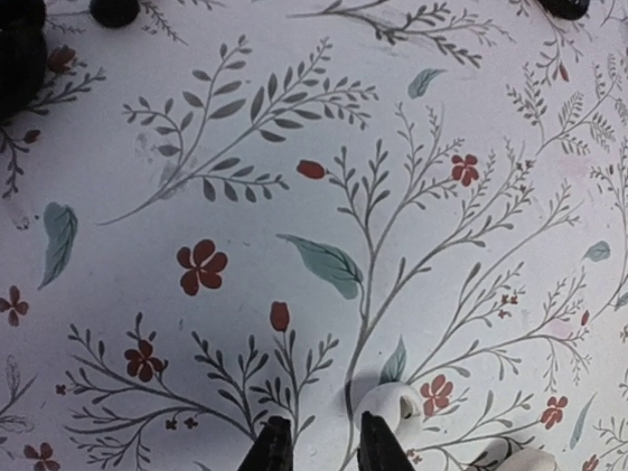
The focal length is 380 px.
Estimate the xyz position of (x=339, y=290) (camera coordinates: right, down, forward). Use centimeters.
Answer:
(0.8, 1.8, 12.5)

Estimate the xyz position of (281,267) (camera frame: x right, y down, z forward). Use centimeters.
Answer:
(-1.0, 1.0, 12.1)

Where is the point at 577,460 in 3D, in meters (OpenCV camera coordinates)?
(0.140, 0.121, 0.146)

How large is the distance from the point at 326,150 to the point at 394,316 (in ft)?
0.203

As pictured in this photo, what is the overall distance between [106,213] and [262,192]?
5.1cm

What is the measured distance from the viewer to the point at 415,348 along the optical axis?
12.9 cm

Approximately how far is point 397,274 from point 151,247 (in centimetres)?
8.2

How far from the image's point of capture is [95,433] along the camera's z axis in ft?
0.331

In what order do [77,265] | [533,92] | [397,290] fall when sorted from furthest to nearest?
[533,92] > [397,290] > [77,265]

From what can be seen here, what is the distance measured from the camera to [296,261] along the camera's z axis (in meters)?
0.122

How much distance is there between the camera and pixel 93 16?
107 mm

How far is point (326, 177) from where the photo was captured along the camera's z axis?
127 millimetres

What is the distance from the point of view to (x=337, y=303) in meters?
0.124

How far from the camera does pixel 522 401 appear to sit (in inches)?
5.47

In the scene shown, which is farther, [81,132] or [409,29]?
[409,29]

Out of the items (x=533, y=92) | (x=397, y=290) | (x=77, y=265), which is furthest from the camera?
(x=533, y=92)

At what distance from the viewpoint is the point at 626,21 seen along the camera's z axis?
0.199m

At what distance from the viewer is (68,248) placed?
0.346ft

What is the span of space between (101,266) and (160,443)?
0.199ft

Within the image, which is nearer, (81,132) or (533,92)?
(81,132)

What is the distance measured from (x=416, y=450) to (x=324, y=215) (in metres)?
0.095

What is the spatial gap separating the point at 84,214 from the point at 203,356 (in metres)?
0.059

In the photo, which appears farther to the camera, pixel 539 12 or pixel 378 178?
pixel 539 12
